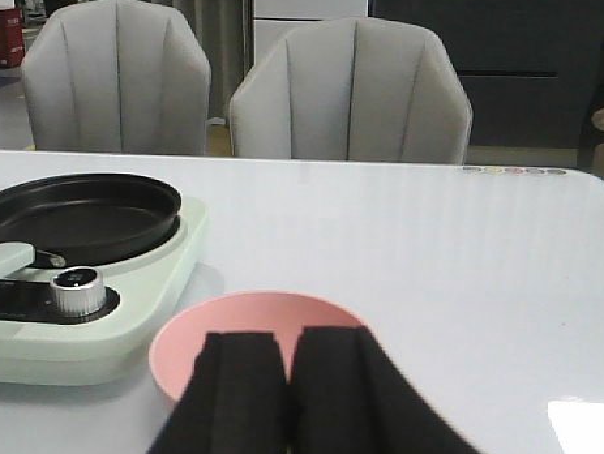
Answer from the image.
**Question:** 6 centimetres: is the point at (410, 422) farther than that from the camera?
**Answer:** Yep

**Question:** depth of the point at (244, 356)
[centimeters] Tell me briefly.
**Answer:** 10.3 centimetres.

**Question:** Is the camera closer to the point at (395, 266) than to the point at (368, 50)?
**Answer:** Yep

**Question:** Estimate the distance from the camera to the point at (42, 389). [centimeters] Tell me briefly.
**Answer:** Estimated at 42.5 centimetres.

**Question:** I want to know how far the point at (380, 247) is from the point at (244, 356). [centimeters] Answer in a sentence.
**Answer:** They're about 55.6 centimetres apart.

